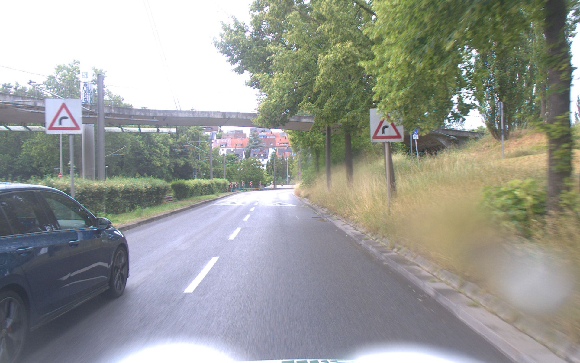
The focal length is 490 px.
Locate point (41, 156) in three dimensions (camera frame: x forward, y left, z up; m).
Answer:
(68.16, 35.34, 2.90)

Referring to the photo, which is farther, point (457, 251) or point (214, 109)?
point (214, 109)

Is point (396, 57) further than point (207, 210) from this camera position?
No

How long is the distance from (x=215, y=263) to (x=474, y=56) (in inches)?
274

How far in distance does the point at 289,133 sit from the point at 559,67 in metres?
36.1

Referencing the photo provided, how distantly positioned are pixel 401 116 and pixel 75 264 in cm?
995

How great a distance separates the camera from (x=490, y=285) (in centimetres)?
566

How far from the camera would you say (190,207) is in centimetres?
2474

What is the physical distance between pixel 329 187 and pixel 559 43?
65.5 feet

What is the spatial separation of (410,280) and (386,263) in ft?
4.73

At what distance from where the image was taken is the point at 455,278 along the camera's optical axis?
656cm

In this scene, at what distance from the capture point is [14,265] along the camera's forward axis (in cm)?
384

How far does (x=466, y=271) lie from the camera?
21.4 ft

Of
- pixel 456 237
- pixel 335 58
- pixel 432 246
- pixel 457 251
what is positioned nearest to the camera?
pixel 457 251

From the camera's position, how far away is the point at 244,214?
65.9ft

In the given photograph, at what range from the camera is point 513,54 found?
9071mm

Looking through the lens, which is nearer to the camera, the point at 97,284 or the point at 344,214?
the point at 97,284

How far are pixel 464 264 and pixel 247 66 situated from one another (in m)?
17.0

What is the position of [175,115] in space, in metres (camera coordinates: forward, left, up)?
(30.20, 7.39, 3.74)

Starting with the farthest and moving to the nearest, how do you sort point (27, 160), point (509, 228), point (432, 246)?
point (27, 160)
point (432, 246)
point (509, 228)

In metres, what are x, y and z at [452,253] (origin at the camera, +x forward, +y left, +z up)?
(7.18, -2.33, -1.04)

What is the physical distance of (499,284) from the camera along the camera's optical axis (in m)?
5.53

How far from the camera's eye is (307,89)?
58.4 ft
